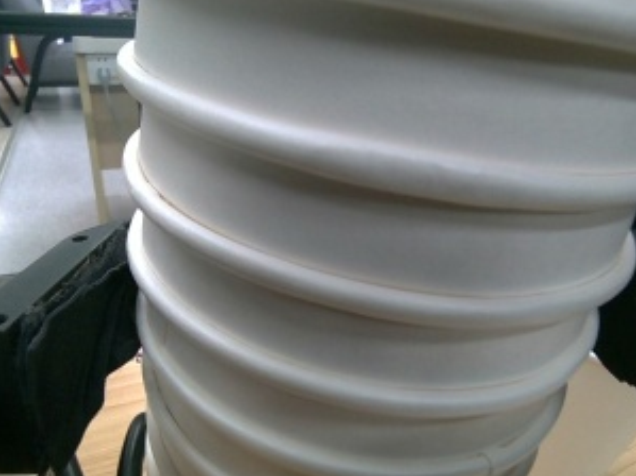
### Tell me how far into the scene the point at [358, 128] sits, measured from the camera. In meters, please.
Looks like 0.041 meters.

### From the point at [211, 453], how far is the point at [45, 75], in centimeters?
I'd say 342.9 centimeters.

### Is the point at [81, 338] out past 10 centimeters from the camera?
no

